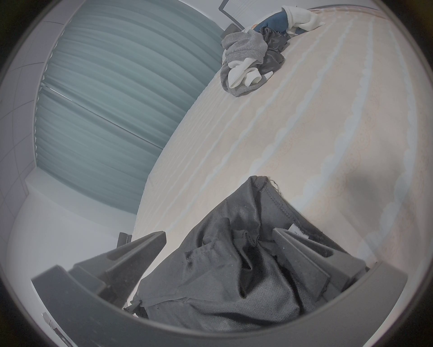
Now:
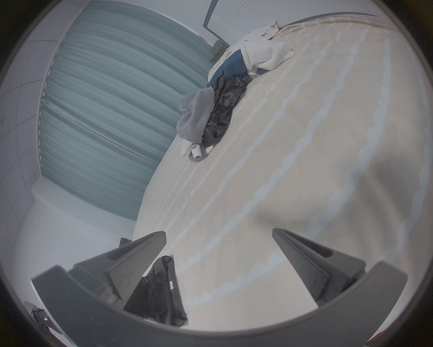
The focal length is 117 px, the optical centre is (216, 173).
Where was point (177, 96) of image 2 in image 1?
[187, 77]
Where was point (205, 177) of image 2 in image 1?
[278, 91]
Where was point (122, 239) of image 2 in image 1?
[120, 234]
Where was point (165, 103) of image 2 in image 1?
[174, 83]
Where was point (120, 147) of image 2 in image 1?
[123, 130]
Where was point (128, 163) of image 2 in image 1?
[130, 148]
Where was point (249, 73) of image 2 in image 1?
[288, 32]
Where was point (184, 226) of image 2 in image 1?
[261, 148]
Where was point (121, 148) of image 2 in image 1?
[124, 132]
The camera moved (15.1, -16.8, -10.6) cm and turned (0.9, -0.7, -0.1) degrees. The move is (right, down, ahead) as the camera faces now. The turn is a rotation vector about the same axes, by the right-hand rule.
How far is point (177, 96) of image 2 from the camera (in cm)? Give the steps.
In image 1: (187, 77)
Lens distortion: too large to triangulate
Depth by eye ≈ 122.0 cm
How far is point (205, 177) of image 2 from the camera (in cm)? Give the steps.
In image 1: (278, 91)
Lens distortion: too large to triangulate
Depth by eye ≈ 29.1 cm
